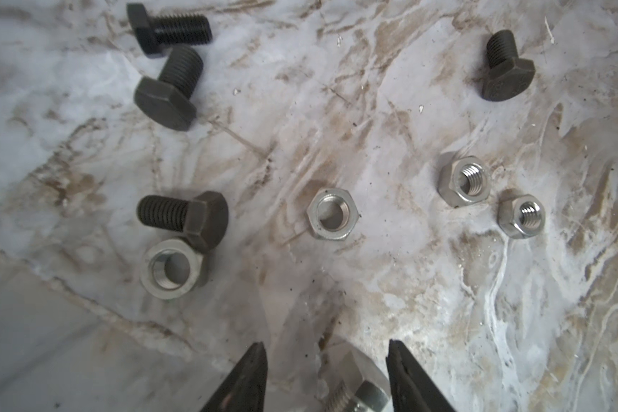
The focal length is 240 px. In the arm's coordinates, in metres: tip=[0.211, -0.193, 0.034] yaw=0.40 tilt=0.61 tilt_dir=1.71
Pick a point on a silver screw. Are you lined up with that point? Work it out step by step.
Silver screw: at (361, 401)
Where the gripper would land, going straight down: (320, 331)
Offset right in the picture ~ 0.014 m
Offset up in the picture ~ -0.021 m
Picture right, in the arm's axes = (cos(yaw), sin(yaw)) = (cos(0.40), sin(0.40)) = (0.921, 0.389)
Picture up, in the arm's axes = (-sin(yaw), cos(yaw)) = (-0.389, 0.921)
Move = offset right * picture right + offset up * picture up = 0.014 * (0.921, 0.389) + (-0.021) * (-0.389, 0.921) = (0.021, -0.014) m
Goal = tip + move = (0.211, -0.193) + (0.021, -0.014) = (0.232, -0.207) m
Distance to move = sqrt(0.021**2 + (-0.014)**2) = 0.025 m
Lined up (within 0.02 m)? 0.025 >= 0.02, so no
